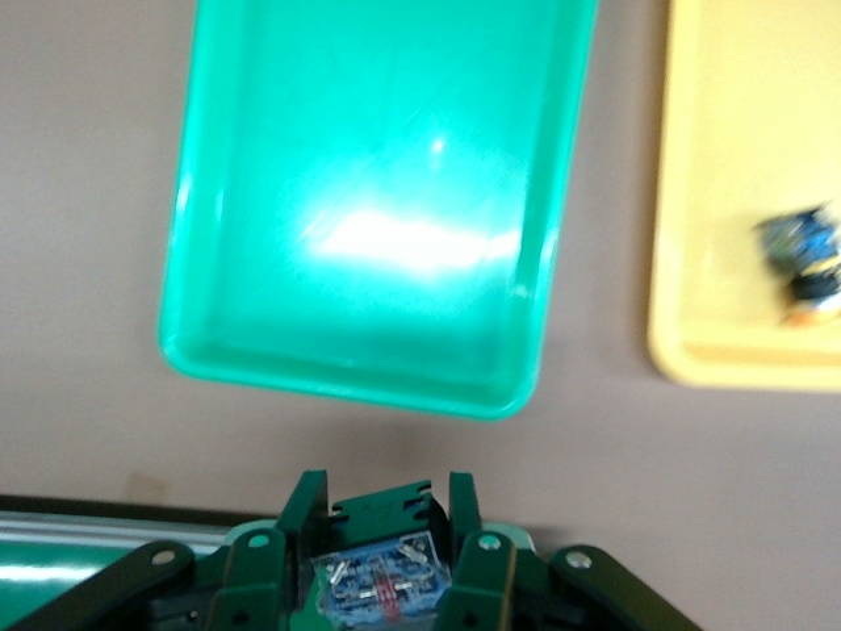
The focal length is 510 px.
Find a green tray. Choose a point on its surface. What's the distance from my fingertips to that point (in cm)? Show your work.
Where the fingertips would meet: pixel (390, 502), depth ~ 16.4 cm
Green tray: pixel (377, 147), depth ~ 35.1 cm
Ahead = object depth - fingertip depth = 35.1 - 16.4 = 18.7 cm
Right of the fingertips ~ -2.1 cm
Down from the fingertips ~ -17.7 cm
Distance = sqrt(ahead**2 + right**2 + down**2) = sqrt(18.7**2 + (-2.1)**2 + (-17.7)**2) = 25.8 cm
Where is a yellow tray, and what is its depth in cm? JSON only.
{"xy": [752, 118], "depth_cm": 35.3}
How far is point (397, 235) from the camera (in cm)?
35.6
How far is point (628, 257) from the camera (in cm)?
35.9
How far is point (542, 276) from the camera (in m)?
0.340
